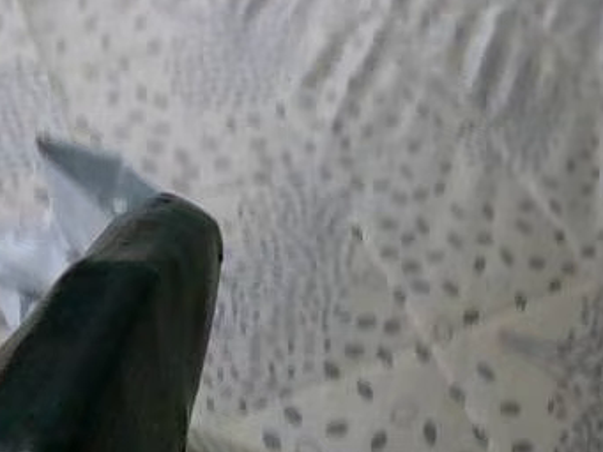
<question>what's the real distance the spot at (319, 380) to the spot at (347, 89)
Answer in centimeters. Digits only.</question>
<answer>17.3</answer>
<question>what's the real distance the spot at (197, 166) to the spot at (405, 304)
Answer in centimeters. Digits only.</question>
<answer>11.7</answer>
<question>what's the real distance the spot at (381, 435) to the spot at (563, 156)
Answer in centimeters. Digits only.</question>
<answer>19.8</answer>
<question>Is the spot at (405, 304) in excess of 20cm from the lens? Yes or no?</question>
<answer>Yes.</answer>
